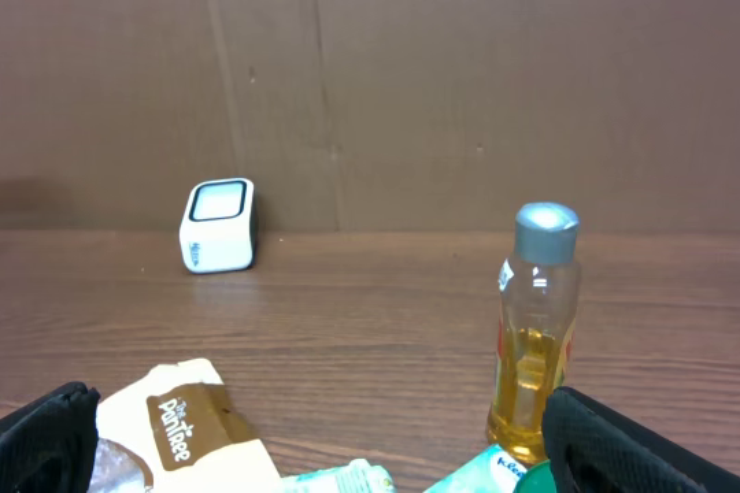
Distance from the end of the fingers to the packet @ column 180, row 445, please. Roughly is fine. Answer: 252 mm.
